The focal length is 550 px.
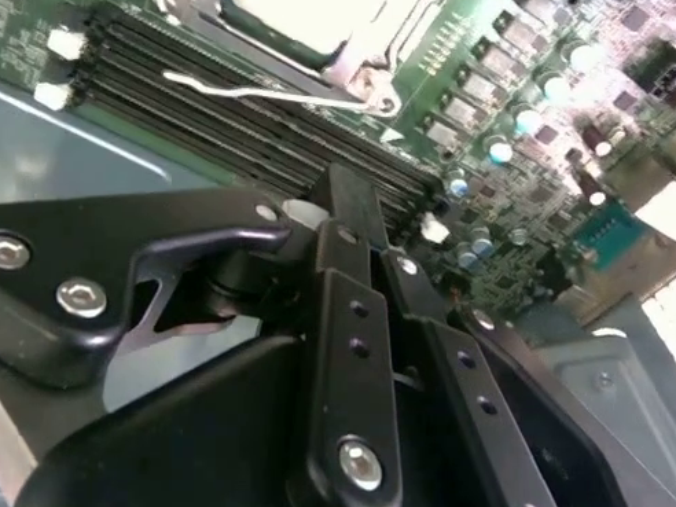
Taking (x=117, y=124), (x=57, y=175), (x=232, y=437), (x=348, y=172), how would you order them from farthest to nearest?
1. (x=117, y=124)
2. (x=57, y=175)
3. (x=348, y=172)
4. (x=232, y=437)

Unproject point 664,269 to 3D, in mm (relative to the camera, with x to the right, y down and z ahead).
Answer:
(120, 6, 209)

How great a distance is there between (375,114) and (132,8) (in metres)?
0.092

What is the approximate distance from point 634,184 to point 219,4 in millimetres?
160

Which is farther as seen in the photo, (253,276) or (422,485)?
(253,276)

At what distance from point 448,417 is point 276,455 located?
2.8 centimetres

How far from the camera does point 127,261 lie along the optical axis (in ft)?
0.262

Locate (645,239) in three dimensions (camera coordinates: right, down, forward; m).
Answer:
(0.120, -0.006, 0.220)

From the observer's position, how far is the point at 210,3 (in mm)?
170

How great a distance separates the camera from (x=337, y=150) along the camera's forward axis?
0.210 meters

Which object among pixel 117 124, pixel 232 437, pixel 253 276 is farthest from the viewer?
pixel 117 124

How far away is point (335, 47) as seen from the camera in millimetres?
179

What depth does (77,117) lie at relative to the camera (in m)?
0.199

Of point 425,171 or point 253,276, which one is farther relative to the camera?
point 425,171

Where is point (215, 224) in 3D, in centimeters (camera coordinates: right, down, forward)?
(-2.3, -0.5, 9.9)

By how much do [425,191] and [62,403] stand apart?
0.562 ft

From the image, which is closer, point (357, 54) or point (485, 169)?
point (357, 54)

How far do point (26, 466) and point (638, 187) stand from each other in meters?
0.208

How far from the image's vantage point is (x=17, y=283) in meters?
0.066

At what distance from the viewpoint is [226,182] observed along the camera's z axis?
0.218 m

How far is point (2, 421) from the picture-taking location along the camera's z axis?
6.4 centimetres

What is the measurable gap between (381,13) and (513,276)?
0.135 m

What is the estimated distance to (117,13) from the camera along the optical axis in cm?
17.4
